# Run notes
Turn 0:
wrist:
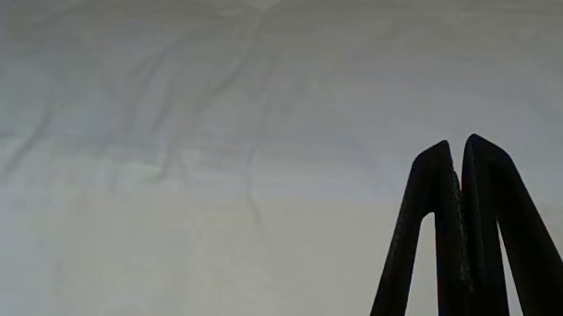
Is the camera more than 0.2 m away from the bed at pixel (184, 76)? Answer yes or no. yes
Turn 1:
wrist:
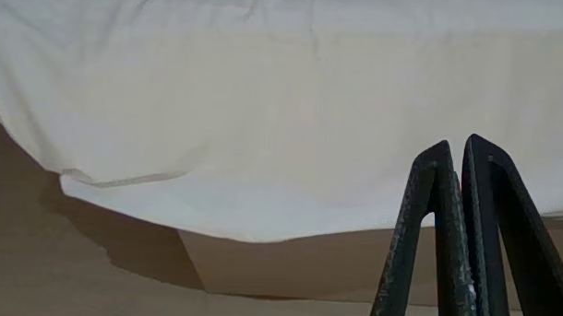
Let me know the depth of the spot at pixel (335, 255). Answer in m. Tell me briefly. Around 0.879 m.
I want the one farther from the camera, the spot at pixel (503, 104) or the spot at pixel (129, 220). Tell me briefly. The spot at pixel (129, 220), it's more distant.
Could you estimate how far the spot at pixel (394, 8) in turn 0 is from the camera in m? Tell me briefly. Maybe 0.461 m.
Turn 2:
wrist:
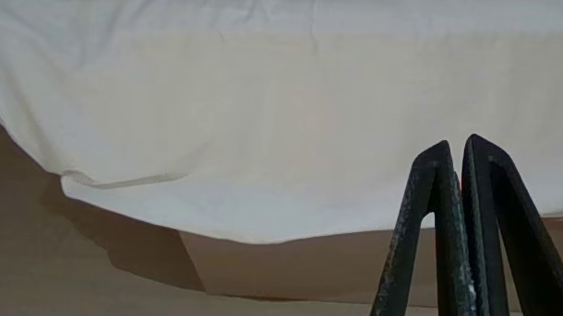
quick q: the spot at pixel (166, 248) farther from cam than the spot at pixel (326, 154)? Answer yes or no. yes
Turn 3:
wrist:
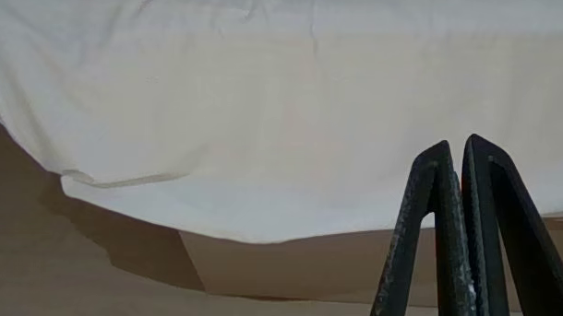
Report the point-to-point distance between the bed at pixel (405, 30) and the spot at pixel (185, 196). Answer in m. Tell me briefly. Close to 0.319 m.
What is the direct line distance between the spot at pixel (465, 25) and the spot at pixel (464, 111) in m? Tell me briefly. I'd say 0.086 m.
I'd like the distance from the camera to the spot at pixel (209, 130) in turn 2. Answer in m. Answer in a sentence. The spot at pixel (209, 130) in turn 2 sits about 0.655 m away.
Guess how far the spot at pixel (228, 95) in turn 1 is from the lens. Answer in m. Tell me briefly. Estimated at 0.622 m.
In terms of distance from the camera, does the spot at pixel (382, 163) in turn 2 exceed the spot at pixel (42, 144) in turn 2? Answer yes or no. no
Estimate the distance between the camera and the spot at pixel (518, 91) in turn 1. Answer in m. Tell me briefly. Somewhere near 0.536 m.
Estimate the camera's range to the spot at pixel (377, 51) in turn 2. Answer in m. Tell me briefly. 0.552 m from the camera.
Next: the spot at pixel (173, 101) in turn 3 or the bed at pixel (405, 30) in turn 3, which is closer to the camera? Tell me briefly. Closer: the bed at pixel (405, 30) in turn 3
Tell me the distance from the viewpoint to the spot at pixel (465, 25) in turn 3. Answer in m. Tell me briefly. 0.520 m.
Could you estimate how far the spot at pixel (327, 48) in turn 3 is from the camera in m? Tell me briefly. It's about 0.564 m away.
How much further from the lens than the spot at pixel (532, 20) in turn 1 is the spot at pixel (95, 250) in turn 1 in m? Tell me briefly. 0.633 m behind.
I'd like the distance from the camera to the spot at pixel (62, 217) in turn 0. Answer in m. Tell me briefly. About 0.455 m from the camera.
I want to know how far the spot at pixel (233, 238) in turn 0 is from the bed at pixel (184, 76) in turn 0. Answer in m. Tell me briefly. Close to 0.118 m.
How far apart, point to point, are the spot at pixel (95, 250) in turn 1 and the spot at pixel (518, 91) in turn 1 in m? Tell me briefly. The distance is about 0.836 m.
